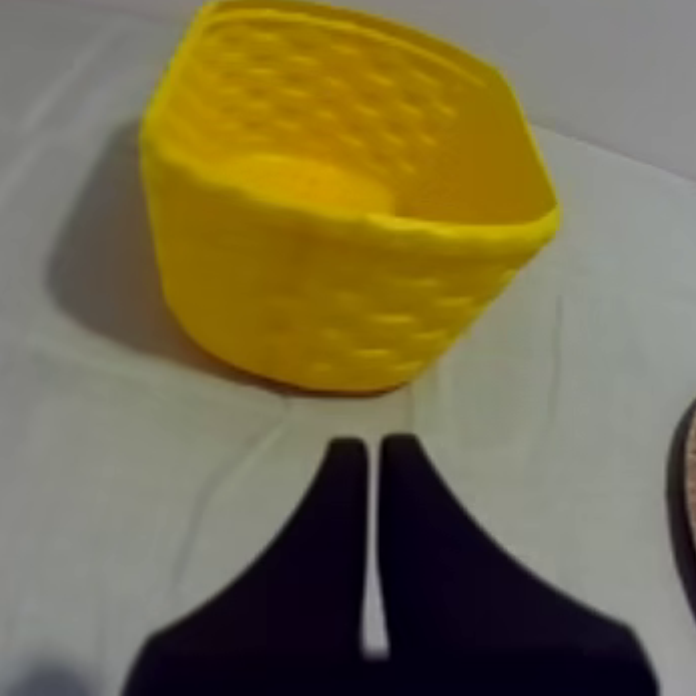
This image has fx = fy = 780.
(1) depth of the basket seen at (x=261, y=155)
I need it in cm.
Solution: 52.1 centimetres
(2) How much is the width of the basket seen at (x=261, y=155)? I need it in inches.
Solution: 7.0 inches
